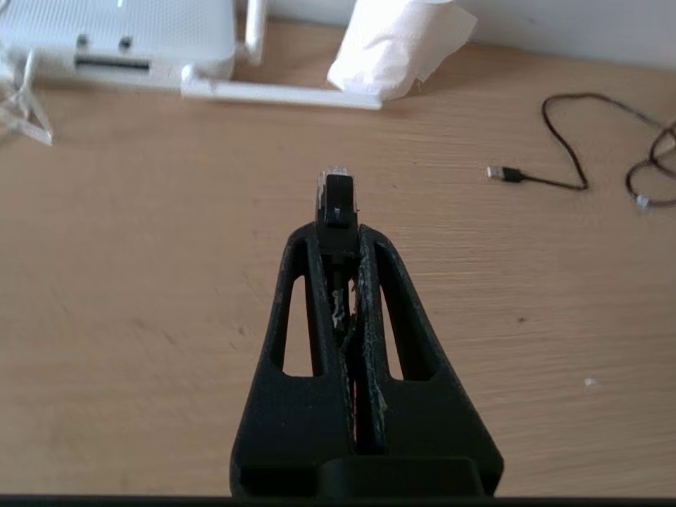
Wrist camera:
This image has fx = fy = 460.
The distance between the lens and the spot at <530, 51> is 0.527 meters.
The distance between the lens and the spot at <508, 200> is 0.403 meters.
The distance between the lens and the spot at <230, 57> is 0.364 meters.
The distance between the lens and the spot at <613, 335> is 0.353 meters.
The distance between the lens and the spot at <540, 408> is 0.313 meters.
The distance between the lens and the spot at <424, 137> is 0.413 meters.
